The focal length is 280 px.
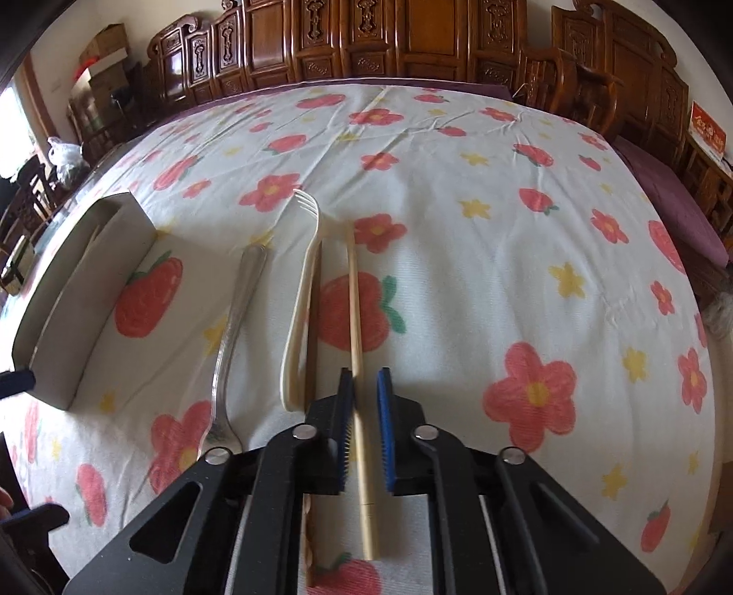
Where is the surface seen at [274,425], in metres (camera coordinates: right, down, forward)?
(-0.043, 0.056, 0.121)

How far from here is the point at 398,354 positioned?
0.446ft

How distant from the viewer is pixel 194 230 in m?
0.206

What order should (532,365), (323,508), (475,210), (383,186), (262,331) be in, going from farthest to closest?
(383,186) → (475,210) → (262,331) → (532,365) → (323,508)

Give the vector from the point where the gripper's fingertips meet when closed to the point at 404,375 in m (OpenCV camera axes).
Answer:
(0.018, -0.005, 0.001)

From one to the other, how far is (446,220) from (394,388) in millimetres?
119

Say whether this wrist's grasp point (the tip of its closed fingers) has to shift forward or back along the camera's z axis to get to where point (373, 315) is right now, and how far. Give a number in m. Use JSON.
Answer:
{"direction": "forward", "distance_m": 0.019}

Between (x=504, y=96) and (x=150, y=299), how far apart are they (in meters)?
1.002

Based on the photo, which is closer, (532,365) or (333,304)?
(532,365)

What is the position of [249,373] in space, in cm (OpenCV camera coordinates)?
(-6.0, 3.4, 13.6)

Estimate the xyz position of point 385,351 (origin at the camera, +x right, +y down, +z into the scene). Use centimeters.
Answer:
(1.0, 2.1, 13.7)

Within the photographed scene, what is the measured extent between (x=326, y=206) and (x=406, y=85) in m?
0.820

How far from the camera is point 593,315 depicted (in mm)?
134

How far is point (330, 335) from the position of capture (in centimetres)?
14.4

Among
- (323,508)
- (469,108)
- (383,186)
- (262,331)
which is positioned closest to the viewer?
(323,508)

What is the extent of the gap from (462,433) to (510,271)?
100mm

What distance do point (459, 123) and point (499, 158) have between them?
0.294 ft

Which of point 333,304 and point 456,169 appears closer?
point 333,304

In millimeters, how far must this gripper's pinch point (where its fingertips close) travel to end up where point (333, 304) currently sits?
50

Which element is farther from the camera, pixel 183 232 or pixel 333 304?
pixel 183 232

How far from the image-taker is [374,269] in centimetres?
16.4

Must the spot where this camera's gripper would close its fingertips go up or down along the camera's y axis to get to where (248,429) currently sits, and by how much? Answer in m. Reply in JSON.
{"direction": "down", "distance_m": 0.022}

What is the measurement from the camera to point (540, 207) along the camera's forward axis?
0.607 ft

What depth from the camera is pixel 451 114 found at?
0.290 m

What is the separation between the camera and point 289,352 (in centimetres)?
13.2

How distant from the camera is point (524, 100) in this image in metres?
0.565

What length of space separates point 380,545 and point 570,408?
0.368 feet
